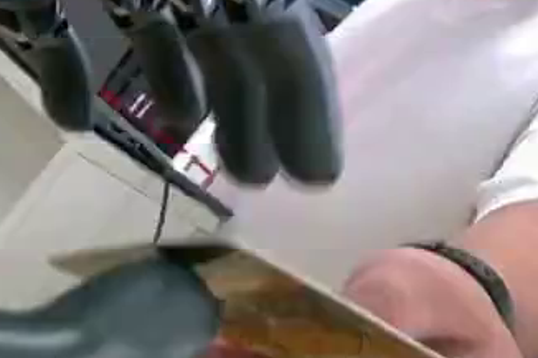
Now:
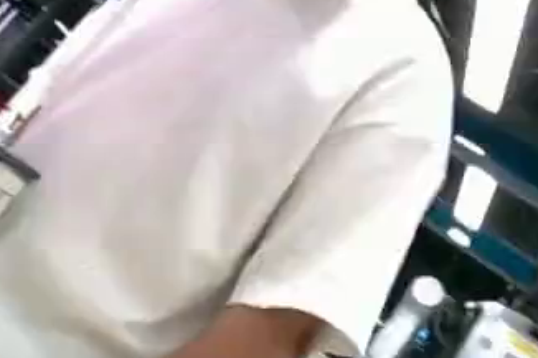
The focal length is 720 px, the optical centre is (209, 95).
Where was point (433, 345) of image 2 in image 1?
out of view
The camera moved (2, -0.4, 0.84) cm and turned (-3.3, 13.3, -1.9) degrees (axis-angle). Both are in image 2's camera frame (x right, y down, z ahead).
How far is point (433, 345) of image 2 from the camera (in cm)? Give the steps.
Match in image 1: out of view, so can't triangulate
Depth by eye ≈ 183.8 cm
